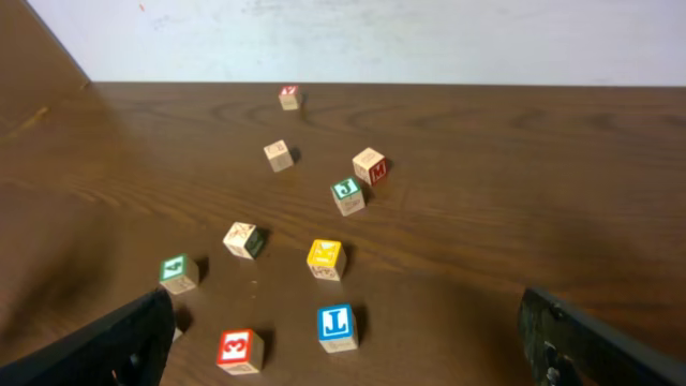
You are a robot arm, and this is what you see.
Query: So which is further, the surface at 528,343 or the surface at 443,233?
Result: the surface at 443,233
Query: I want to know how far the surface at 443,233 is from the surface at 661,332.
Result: 18.8 cm
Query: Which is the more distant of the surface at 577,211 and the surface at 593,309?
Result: the surface at 577,211
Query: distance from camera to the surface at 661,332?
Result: 27.2 cm
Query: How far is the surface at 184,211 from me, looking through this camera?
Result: 48.9 cm
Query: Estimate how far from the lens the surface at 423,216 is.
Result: 39.7 cm
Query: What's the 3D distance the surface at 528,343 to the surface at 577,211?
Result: 33.1 cm
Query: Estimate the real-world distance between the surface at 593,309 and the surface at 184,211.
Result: 48.2 cm
